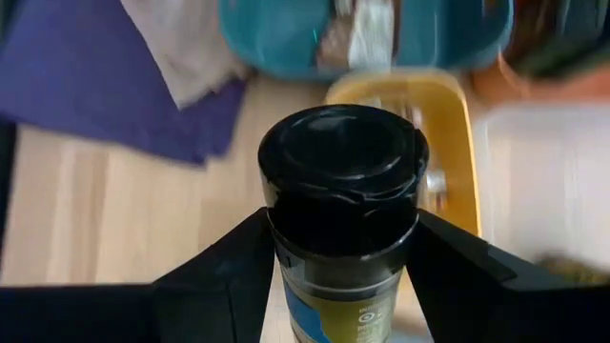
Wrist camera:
For pointing straight at the black cap at pixel (341, 152), is the needed shift up or down in the camera frame?
[a] up [b] down

[a]

Figure out the distance from the fingertips to the black-capped spice jar at pixel (343, 181).
[a] 23 millimetres [b] 39 millimetres

[b]

